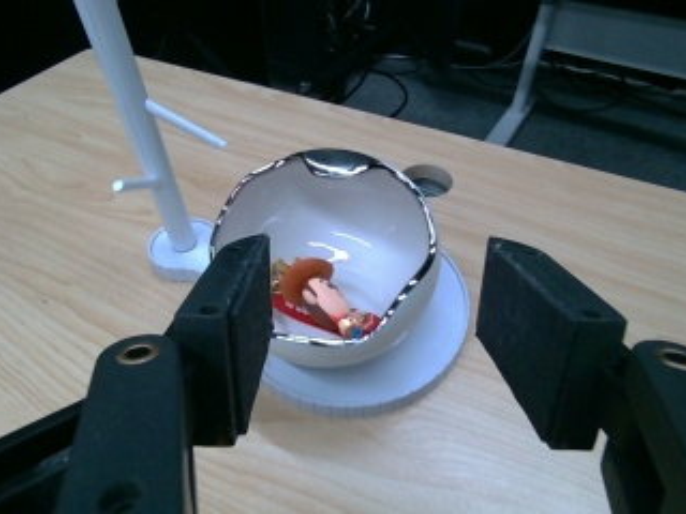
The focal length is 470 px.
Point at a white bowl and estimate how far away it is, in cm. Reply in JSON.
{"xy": [337, 208], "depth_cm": 33.3}
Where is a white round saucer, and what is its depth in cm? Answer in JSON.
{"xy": [374, 386], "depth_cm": 28.7}
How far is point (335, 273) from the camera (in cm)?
32.5
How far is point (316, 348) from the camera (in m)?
0.246
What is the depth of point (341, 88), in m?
1.774
